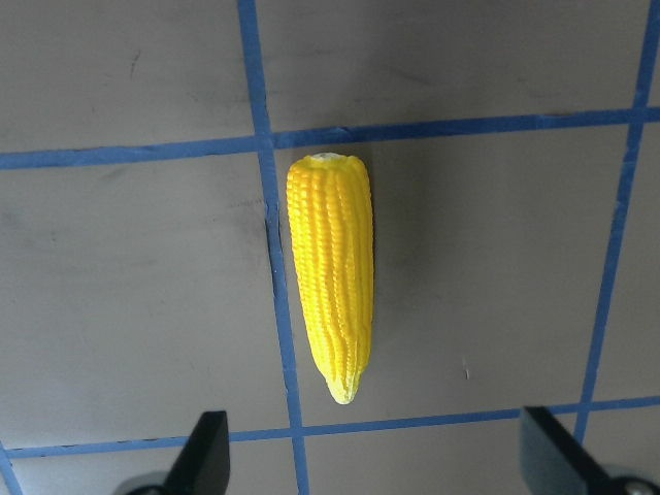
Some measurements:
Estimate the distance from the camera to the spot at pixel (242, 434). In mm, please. ~388 millimeters
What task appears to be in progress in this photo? A gripper appears to be positioned to pick up a toy ear of corn from a surface marked with blue lines.
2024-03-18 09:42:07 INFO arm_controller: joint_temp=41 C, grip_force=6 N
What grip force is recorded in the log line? The recorded grip force is 6 N.
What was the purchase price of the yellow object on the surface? The photo does not show the price of the yellow object, so it cannot be determined.
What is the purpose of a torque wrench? A torque wrench is used to tighten a fastener to a specified torque.
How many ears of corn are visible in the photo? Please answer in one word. One
